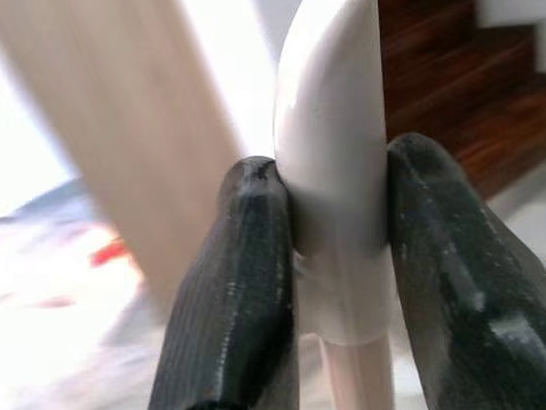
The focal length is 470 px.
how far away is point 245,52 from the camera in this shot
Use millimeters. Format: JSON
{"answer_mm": 939}
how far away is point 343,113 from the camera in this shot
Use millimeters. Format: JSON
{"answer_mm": 74}
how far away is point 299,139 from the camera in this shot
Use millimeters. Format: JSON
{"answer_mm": 77}
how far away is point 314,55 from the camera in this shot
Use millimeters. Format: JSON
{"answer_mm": 68}
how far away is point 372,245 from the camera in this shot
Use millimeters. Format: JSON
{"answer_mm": 90}
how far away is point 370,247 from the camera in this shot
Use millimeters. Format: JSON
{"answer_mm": 90}
